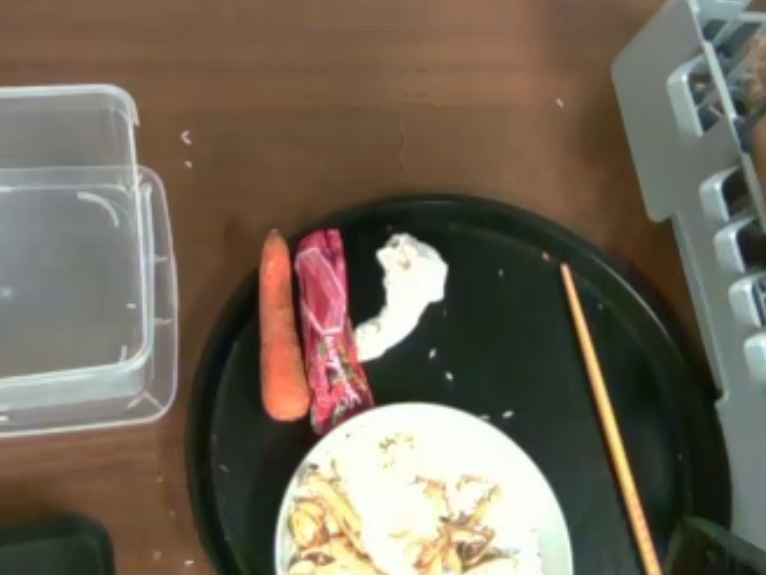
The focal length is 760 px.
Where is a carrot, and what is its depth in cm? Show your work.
Position in the image: (283, 372)
Endpoints: (280, 236), (286, 419)
Span in pixels = sqrt((286 - 280)^2 + (419 - 236)^2) = 183 px
True span: about 12.3 cm
Distance from the camera = focal length * true span / span in pixels = 760 * 12.3 / 183 = 51.1 cm
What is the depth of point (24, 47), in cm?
60.1
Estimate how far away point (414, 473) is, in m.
0.49
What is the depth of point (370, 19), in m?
0.66
